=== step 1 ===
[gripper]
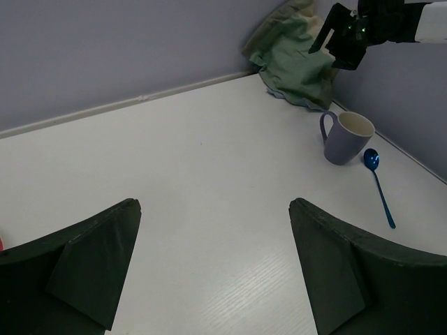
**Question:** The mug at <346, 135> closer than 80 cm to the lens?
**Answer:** Yes.

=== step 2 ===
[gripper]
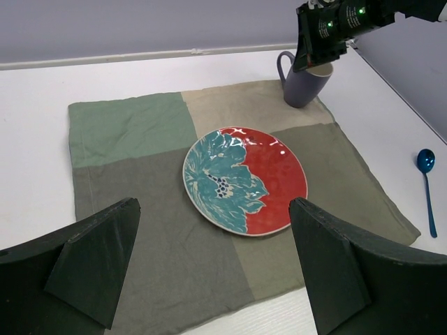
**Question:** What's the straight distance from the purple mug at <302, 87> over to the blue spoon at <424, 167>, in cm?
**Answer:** Just about 31 cm.

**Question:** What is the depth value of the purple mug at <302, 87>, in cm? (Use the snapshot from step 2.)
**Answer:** Estimated at 56 cm.

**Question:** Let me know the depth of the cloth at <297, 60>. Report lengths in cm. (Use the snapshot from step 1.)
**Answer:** Its depth is about 80 cm.

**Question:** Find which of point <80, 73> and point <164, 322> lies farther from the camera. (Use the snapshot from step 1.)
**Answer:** Point <80, 73>.

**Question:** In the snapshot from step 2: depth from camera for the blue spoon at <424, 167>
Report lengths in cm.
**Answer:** Roughly 58 cm from the viewpoint.

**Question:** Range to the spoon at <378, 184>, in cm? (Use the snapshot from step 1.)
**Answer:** Around 61 cm.

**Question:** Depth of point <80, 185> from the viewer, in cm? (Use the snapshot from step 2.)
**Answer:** The camera is 41 cm from point <80, 185>.

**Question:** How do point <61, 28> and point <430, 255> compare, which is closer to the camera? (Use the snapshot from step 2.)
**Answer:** Point <430, 255>, I think.

